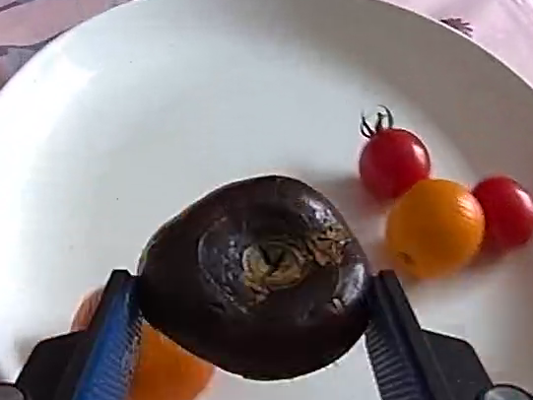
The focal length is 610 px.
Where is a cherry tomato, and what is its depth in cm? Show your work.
Pixel: (394, 158)
Opposite edges: (360, 173), (414, 135)
Apparent size = √((414 − 360)² + (173 − 135)²) = 66 px
Actual size ≈ 2.7 cm
Depth = focal length × actual size / apparent size = 610 × 2.7 / 66 = 25.0 cm
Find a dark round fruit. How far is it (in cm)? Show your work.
Pixel: (257, 278)
Opposite edges: (175, 341), (347, 226)
Apparent size = √((347 − 175)² + (341 − 226)²) = 207 px
Actual size ≈ 4.1 cm
Depth = focal length × actual size / apparent size = 610 × 4.1 / 207 = 12.1 cm
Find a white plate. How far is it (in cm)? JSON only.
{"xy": [174, 96], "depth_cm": 28.1}
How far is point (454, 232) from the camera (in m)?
0.20
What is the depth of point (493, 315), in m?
0.21
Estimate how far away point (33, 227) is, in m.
0.22
